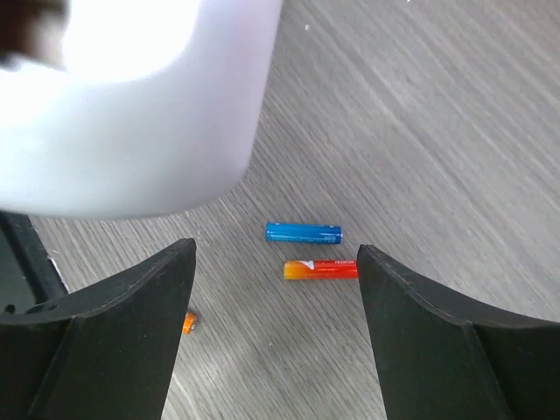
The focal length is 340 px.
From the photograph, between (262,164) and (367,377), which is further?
(262,164)

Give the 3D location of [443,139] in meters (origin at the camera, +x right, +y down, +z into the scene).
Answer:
(0.099, -0.043, 0.209)

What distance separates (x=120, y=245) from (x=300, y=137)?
127 mm

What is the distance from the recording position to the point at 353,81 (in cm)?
21.9

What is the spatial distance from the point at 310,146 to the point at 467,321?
6.22 inches

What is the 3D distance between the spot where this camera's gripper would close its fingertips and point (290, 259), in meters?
0.050

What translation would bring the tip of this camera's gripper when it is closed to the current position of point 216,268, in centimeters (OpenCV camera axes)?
(-3.5, 1.6, 4.9)

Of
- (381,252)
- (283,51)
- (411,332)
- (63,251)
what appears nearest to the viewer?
(411,332)

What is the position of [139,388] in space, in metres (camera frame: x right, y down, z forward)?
(-0.039, 0.049, 0.093)

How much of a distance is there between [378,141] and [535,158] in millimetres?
94

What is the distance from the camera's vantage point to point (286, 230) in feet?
0.634

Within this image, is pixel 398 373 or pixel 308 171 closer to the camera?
pixel 398 373

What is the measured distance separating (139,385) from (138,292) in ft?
0.086

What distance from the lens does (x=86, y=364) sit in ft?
0.222

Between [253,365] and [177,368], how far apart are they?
42 mm

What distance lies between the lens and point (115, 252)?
20.2 cm

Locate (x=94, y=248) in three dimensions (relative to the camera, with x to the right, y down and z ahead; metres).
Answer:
(-0.111, 0.023, 0.203)

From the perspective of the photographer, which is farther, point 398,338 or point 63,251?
point 63,251

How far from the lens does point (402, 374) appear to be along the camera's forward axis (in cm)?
9.6

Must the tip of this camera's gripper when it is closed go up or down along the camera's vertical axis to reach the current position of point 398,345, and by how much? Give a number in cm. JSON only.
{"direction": "down", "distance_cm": 2.1}

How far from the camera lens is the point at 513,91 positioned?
21.4cm

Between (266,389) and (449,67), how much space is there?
22.5 centimetres

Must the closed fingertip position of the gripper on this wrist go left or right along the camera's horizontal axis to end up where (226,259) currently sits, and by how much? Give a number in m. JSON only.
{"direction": "left", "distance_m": 0.029}

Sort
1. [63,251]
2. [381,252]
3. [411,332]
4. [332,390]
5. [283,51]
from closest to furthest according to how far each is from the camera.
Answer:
[411,332], [381,252], [332,390], [63,251], [283,51]

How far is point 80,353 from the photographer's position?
6.6cm

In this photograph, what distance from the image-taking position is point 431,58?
221mm

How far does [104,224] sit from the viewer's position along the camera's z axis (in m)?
0.205
